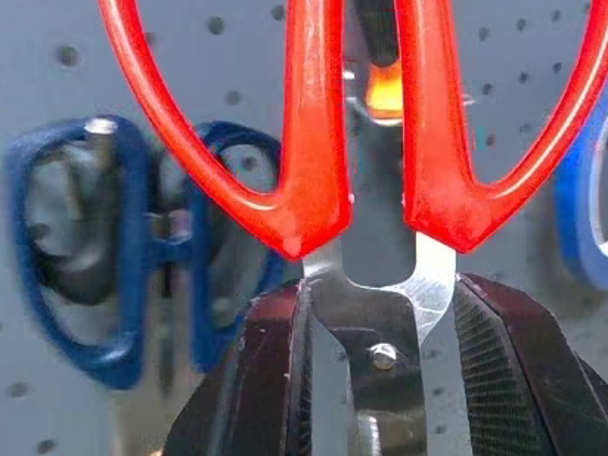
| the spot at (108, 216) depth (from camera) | 0.168 m. |
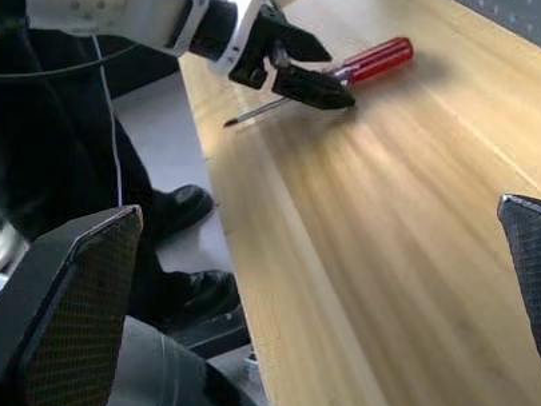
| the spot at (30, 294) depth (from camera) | 0.067 m. |
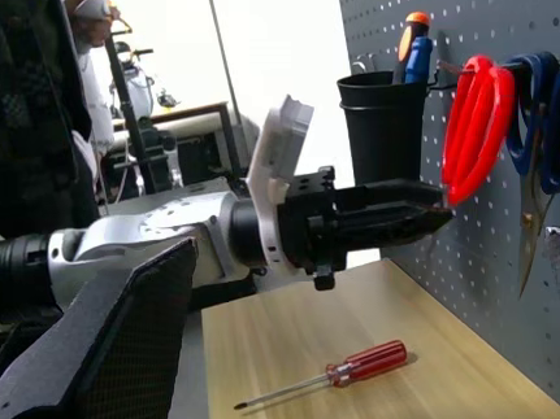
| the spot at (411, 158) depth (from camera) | 0.463 m. |
